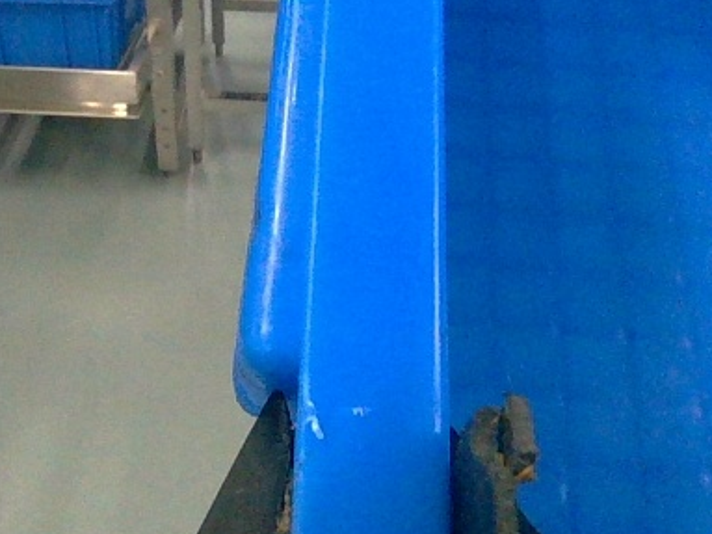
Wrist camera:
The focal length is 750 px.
Tell me the distance from the camera to pixel [703, 415]. Give it in centimetres. Answer: 24.8 centimetres
how far is pixel [404, 285] from pixel [540, 413] in real life
Give it in centimetres. Answer: 17.3 centimetres
Tell me the distance between pixel [703, 415] and pixel [610, 527]. Give it in centimetres. Answer: 4.9 centimetres
What's the depth to pixel [140, 10]? Give it in centimetres. Answer: 148.3 centimetres
What's the z-distance of pixel [540, 413] from the camera? Give it in centimetres. Answer: 24.1 centimetres
